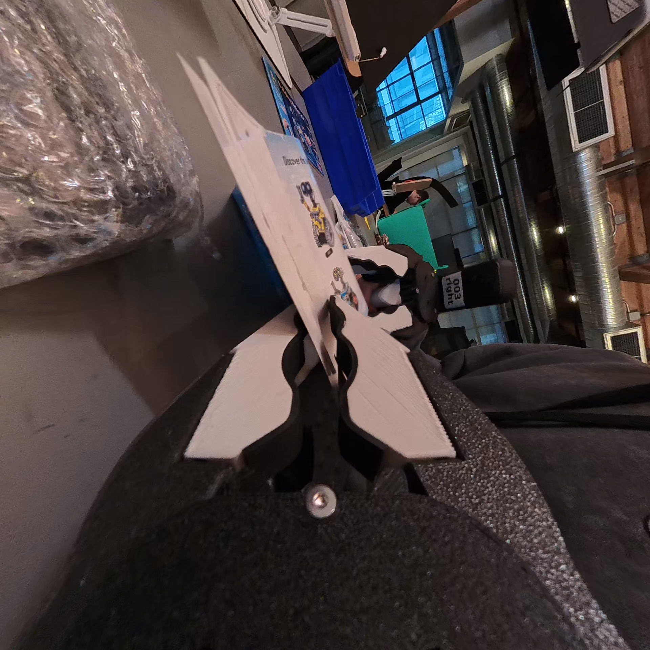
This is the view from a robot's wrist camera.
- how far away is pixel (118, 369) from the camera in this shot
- 12.2 centimeters.
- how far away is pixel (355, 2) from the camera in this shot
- 42.7 centimeters.
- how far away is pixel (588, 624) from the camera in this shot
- 4.1 centimeters.
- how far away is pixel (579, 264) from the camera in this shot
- 321.3 centimeters.
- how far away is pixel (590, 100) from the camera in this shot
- 260.7 centimeters.
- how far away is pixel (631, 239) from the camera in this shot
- 333.5 centimeters.
